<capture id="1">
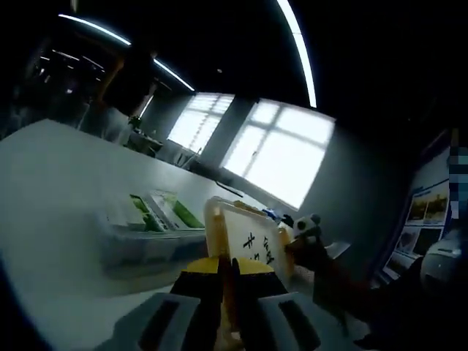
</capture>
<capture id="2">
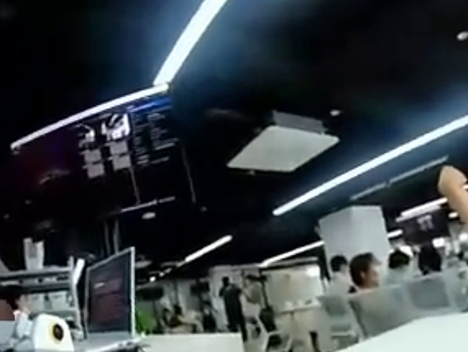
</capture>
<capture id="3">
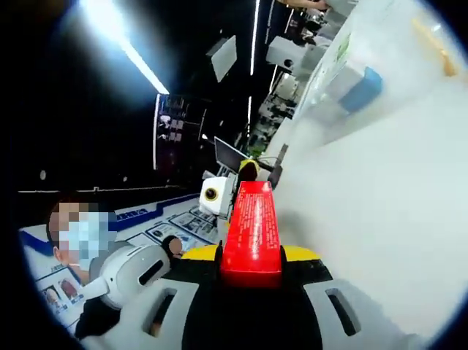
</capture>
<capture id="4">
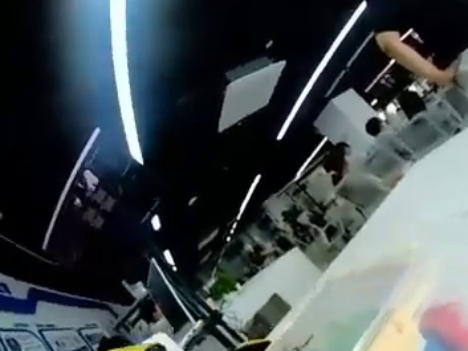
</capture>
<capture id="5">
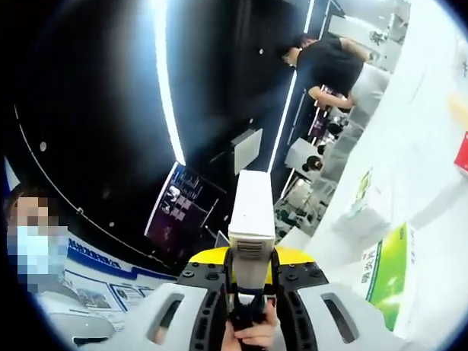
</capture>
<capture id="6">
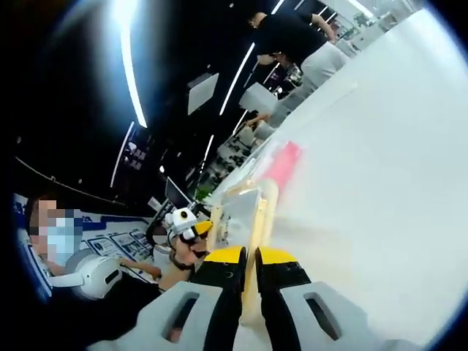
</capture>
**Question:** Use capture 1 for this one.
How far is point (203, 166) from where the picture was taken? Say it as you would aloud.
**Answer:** three hundred three centimetres

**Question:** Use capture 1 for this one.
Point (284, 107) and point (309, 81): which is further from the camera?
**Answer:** point (284, 107)

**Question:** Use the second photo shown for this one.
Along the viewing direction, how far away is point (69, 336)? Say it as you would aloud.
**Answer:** forty centimetres

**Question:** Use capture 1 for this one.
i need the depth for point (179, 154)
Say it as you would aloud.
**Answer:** two hundred ninety-seven centimetres

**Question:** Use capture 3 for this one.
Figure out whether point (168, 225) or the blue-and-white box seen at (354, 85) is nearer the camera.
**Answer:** the blue-and-white box seen at (354, 85)

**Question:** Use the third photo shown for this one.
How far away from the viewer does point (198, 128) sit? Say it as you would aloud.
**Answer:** ninety-four centimetres

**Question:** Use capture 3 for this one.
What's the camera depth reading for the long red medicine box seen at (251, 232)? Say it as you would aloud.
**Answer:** twelve centimetres

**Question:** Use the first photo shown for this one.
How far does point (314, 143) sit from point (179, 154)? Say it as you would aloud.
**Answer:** two hundred fifty-four centimetres

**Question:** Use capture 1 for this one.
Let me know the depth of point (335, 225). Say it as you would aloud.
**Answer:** one hundred eighty-two centimetres

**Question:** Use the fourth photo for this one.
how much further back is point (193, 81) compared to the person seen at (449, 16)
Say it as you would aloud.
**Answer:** two hundred forty-nine centimetres

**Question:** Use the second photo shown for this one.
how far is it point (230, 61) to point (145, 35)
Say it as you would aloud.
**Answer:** eighty-three centimetres

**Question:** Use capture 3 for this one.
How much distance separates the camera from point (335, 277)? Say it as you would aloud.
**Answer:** ten centimetres

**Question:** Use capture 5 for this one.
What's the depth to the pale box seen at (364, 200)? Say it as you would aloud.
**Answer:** nineteen centimetres

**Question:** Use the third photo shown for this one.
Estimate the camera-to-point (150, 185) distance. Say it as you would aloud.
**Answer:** three hundred two centimetres

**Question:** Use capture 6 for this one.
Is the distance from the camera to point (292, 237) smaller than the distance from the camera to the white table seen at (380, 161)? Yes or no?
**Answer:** no

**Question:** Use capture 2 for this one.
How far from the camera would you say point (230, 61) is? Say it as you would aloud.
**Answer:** two hundred ninety centimetres

